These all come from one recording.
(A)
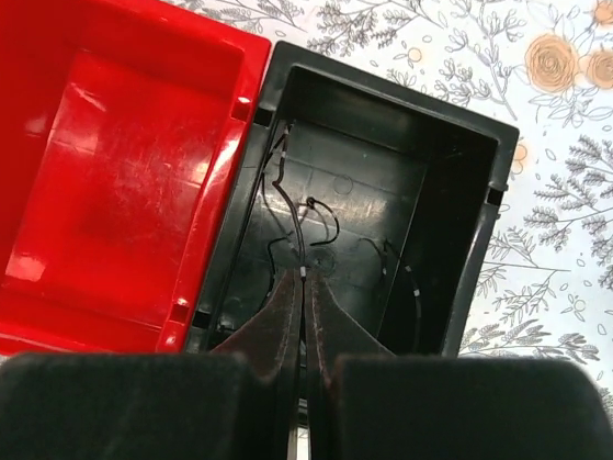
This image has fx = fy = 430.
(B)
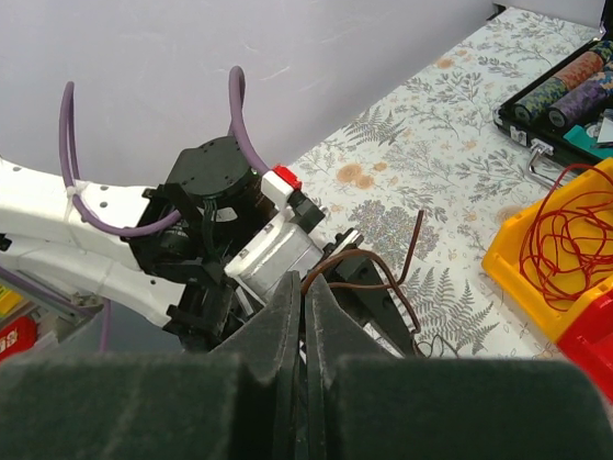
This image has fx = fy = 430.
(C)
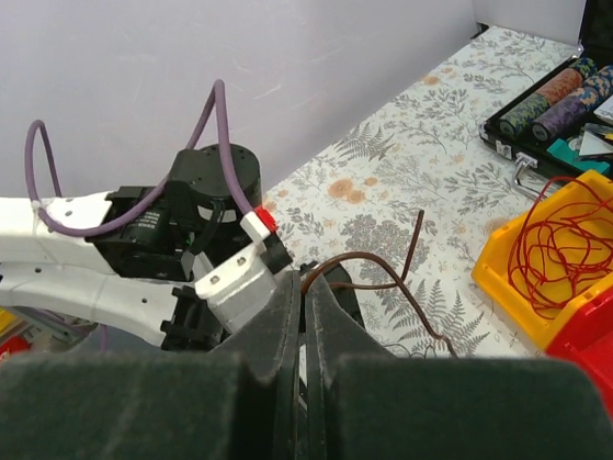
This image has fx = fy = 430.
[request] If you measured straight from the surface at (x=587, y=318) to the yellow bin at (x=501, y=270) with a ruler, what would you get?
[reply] Roughly 11.6 cm
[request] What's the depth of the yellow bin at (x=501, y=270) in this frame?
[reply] Roughly 51.2 cm
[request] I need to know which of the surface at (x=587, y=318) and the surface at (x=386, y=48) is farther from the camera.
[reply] The surface at (x=386, y=48)
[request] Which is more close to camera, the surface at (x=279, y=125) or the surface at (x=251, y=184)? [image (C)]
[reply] The surface at (x=251, y=184)
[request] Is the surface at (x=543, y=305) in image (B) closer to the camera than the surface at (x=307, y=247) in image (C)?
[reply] Yes
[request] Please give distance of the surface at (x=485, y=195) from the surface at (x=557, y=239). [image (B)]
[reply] Roughly 12.3 cm
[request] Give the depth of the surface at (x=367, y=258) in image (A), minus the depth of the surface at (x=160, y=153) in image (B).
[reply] -48.9 cm
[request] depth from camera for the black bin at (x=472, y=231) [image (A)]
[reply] Roughly 19.9 cm
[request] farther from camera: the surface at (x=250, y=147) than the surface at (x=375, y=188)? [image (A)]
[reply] No
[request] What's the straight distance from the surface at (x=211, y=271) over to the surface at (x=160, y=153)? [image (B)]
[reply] Roughly 46.8 cm
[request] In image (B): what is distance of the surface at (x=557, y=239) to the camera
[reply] Roughly 51.1 cm
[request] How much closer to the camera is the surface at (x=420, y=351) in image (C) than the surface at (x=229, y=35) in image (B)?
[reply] 16.9 cm
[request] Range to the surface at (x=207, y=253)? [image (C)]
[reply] Roughly 36.1 cm
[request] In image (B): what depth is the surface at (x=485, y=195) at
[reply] Roughly 60.8 cm
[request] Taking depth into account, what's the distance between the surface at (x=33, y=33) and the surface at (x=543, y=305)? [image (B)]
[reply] Roughly 72.5 cm
